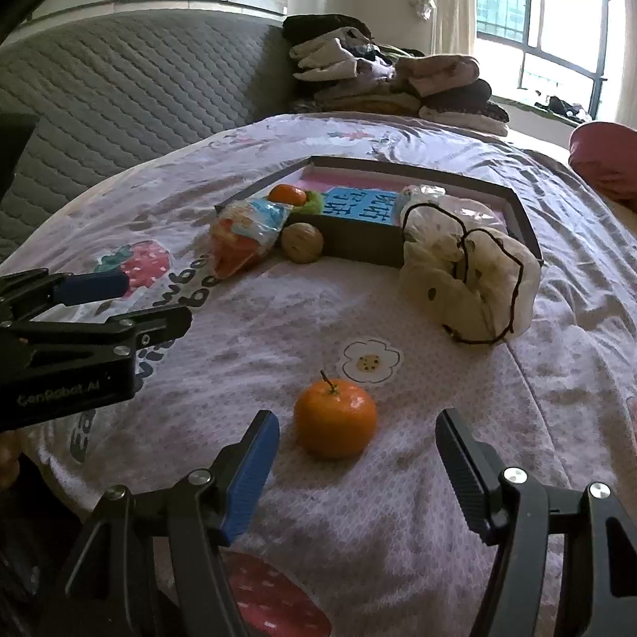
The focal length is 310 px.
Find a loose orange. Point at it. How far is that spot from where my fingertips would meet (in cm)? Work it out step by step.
Where the fingertips would meet: at (362, 420), depth ≈ 12.9 cm
Loose orange: at (335, 418), depth ≈ 12.7 cm
Ahead = object depth − fingertip depth = 12.7 − 12.9 = -0.2 cm
Right of the fingertips ≈ -1.1 cm
Down from the fingertips ≈ -0.1 cm
Distance = √(ahead² + right² + down²) = √((-0.2)² + (-1.1)² + (-0.1)²) = 1.1 cm
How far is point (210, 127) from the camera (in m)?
0.78
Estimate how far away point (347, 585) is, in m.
0.09
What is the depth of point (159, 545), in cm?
9.7
